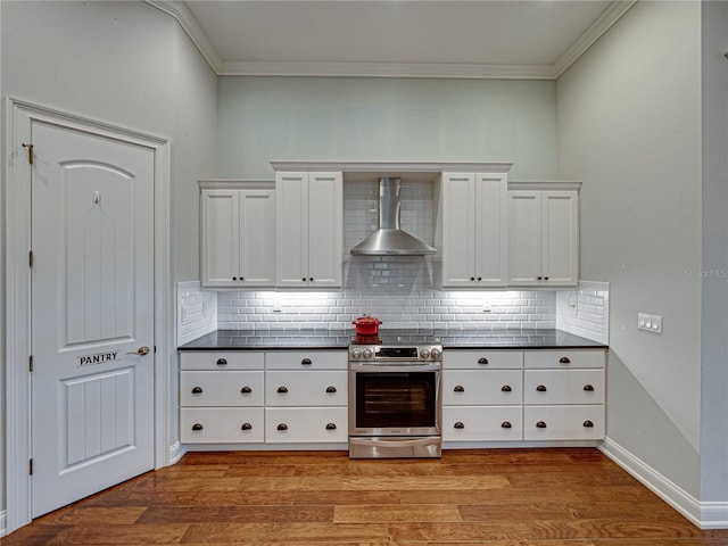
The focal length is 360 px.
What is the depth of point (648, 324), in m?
2.584
